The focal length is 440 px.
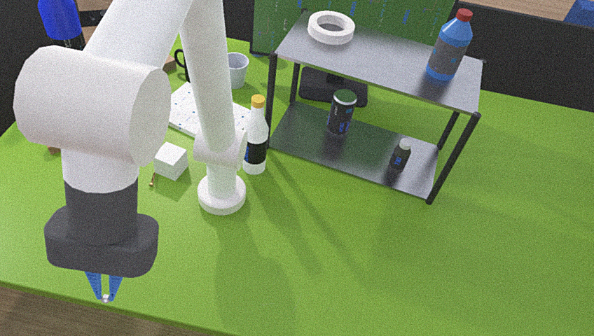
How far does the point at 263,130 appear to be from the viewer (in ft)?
3.465

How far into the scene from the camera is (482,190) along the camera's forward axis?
1214mm

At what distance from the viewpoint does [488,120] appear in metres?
1.423

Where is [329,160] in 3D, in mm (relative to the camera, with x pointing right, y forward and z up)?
(89, 1211, 20)

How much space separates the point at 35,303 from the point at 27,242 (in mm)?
688

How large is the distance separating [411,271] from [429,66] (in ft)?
1.536

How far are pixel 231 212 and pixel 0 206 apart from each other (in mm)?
521

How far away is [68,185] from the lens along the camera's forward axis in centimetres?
40.7

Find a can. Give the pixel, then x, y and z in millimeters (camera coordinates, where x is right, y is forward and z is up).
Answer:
[341,111], at (121, 1211, 154)

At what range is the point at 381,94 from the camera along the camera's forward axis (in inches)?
57.03

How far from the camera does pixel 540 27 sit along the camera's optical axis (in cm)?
161.5

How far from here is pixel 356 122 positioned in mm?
1327

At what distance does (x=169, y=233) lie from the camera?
3.326 feet

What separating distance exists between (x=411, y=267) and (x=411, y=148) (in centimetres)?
39.1

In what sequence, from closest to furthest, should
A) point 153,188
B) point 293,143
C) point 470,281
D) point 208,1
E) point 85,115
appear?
point 85,115 < point 208,1 < point 470,281 < point 153,188 < point 293,143

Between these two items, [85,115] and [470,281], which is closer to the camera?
[85,115]

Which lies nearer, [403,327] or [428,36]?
[403,327]

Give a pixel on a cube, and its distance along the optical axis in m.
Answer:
(170, 161), 1.078 m

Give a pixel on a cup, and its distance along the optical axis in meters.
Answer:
(237, 73), 1.329 meters

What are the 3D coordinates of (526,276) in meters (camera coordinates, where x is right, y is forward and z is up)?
(0.541, 1.047, -0.255)
